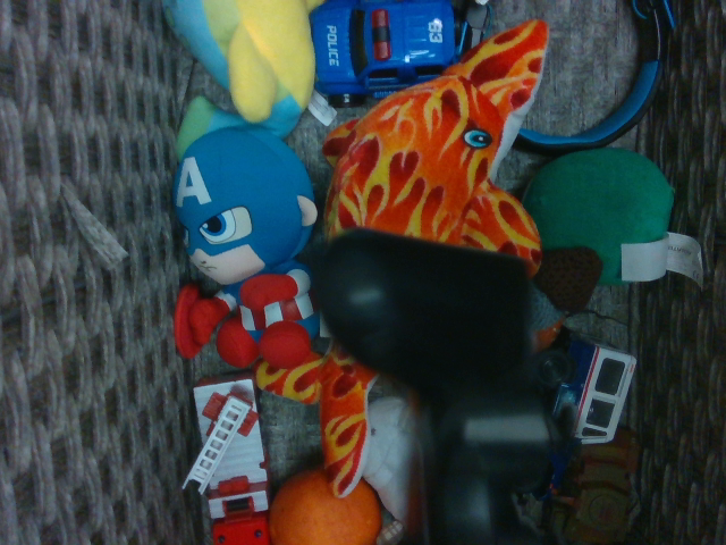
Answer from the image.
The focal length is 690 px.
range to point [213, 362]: 37.2cm.
